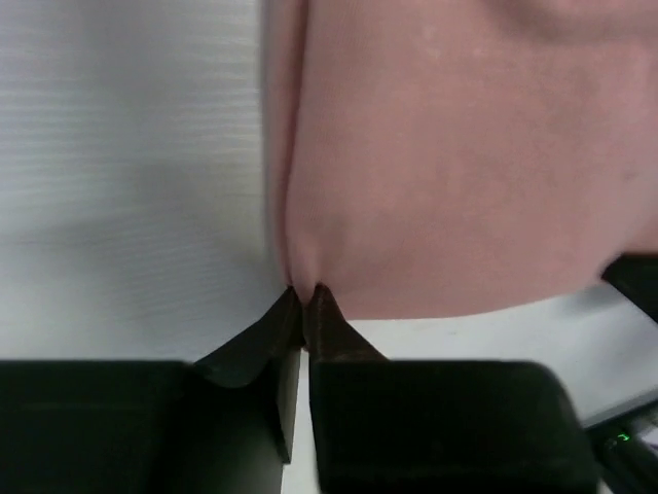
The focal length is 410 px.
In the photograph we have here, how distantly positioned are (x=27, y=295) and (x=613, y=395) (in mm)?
474

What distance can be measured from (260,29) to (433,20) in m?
0.050

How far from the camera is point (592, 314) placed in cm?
26.0

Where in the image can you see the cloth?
[442,165]

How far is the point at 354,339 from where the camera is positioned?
0.094 m

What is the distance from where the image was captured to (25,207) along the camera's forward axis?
99 mm

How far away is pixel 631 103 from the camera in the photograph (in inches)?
6.20

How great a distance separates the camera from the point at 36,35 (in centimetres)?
8.2

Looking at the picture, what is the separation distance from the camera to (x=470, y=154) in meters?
0.145

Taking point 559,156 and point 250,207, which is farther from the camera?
point 559,156

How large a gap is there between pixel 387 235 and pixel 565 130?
8.1 cm

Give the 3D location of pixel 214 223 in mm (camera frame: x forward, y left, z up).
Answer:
(121, 32, 8)

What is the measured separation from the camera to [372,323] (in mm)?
178

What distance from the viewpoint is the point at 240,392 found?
0.046 m

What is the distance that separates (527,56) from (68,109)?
135 millimetres

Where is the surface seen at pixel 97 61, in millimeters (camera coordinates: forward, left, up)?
(88, 49, 42)

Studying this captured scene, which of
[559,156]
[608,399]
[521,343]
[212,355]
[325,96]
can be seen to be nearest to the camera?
[212,355]

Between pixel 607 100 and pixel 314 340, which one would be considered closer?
pixel 314 340
